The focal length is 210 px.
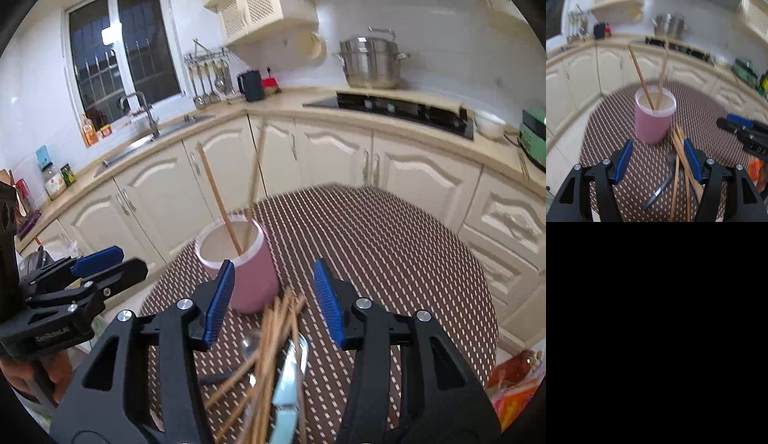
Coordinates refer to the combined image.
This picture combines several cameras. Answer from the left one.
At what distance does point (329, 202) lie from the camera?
443mm

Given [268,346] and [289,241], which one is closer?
[268,346]

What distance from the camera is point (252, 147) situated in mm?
1319

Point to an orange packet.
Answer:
(513, 403)

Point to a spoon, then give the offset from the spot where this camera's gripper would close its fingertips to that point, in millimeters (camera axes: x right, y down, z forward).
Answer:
(251, 341), offset (-32, 126, 103)

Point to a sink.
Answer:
(143, 143)

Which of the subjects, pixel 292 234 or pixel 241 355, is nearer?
pixel 241 355

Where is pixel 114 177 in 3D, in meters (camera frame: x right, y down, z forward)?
(-0.832, -0.187, 0.857)

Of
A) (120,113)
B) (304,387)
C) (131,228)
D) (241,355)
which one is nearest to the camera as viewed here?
(304,387)

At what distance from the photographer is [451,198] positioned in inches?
20.04

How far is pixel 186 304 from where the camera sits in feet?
0.247

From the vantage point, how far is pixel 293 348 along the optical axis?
0.702 ft

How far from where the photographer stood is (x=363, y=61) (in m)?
0.651

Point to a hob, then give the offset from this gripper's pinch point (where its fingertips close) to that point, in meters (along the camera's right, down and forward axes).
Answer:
[392, 102], offset (0.466, -0.480, 0.537)

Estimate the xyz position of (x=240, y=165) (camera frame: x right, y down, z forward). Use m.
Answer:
(-0.225, -0.308, 1.322)

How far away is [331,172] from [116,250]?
0.875 meters

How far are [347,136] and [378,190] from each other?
0.379 metres

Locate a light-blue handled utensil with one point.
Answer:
(284, 410)

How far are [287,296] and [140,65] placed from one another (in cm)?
186.2

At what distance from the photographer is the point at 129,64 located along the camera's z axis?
3.397 ft

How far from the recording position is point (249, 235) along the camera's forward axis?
10.23 inches

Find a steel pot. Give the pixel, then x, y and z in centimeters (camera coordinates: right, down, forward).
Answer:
(370, 63), at (39.0, -61.7, 64.4)

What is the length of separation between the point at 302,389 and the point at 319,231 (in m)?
0.265
